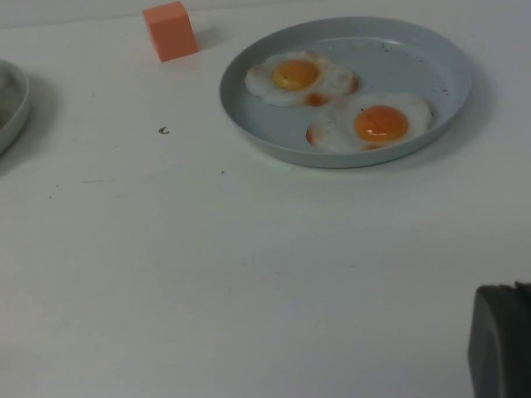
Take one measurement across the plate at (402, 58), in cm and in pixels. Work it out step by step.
Actual size ≈ 18.5 cm
Edge pixels: (219, 92), (468, 92)
Size in the image = 468 - 219 = 249 px
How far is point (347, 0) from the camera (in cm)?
53.7
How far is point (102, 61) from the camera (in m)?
0.49
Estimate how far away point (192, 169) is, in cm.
36.9
